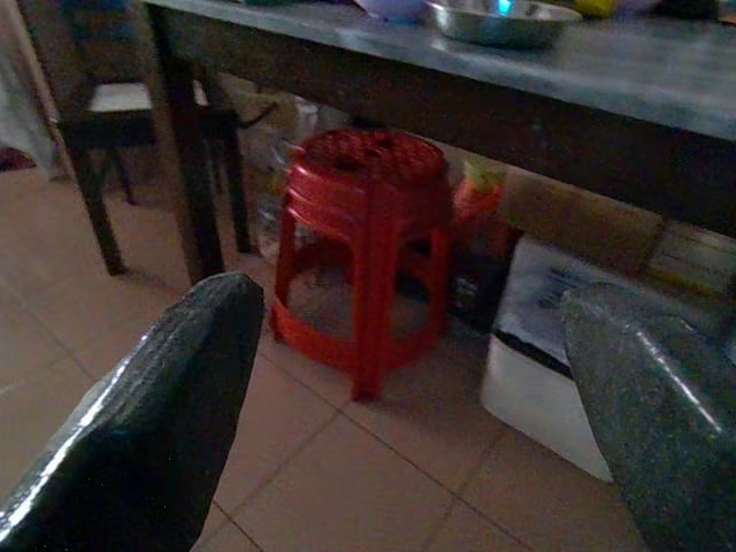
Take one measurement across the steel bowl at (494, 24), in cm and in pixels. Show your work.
Actual size ≈ 12.8 cm
Endpoints: (436, 24), (569, 24)
Size in the image = 569 − 436 = 133 px
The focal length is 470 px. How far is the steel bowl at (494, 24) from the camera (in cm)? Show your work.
Depth = focal length × actual size ÷ size in the image = 470 × 12.8 ÷ 133 = 45.2 cm
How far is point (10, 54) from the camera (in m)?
1.34
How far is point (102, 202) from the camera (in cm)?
112.3
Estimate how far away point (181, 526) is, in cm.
6.7
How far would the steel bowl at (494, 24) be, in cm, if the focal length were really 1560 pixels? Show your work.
Depth = focal length × actual size ÷ size in the image = 1560 × 12.8 ÷ 133 = 150.1 cm
